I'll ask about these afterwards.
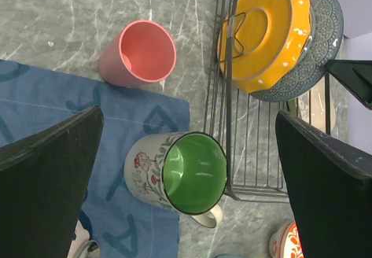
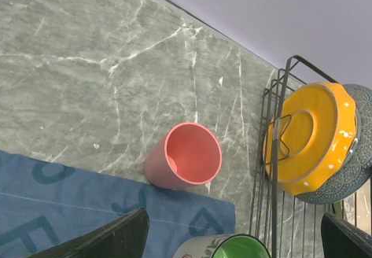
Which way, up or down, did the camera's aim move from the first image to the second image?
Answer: up
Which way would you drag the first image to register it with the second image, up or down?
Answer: down
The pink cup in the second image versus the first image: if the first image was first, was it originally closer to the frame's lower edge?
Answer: no
